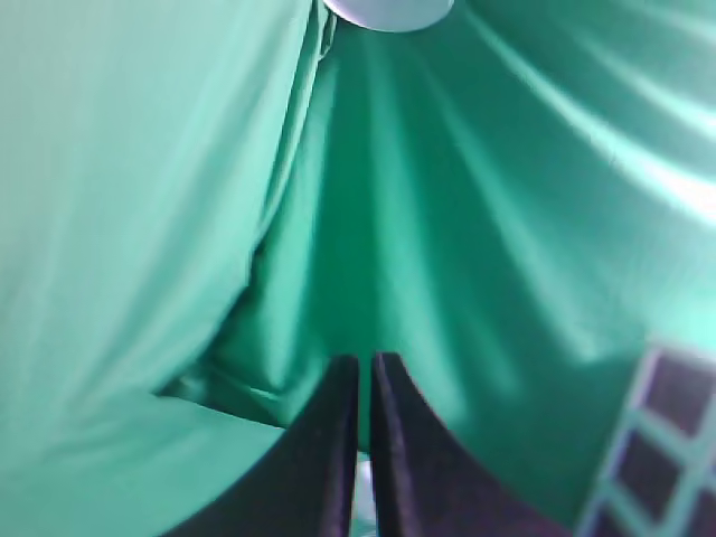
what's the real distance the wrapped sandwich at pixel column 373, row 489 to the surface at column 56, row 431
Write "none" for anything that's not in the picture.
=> none
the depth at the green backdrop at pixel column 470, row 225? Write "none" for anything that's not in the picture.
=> 29.9 in
